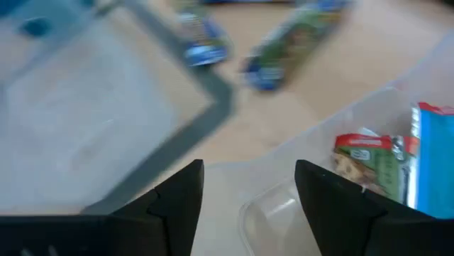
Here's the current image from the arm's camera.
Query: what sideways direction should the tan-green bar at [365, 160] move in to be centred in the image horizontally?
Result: left
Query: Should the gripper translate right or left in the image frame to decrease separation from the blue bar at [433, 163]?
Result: right
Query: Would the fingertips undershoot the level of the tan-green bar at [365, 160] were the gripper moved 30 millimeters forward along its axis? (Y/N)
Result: N.
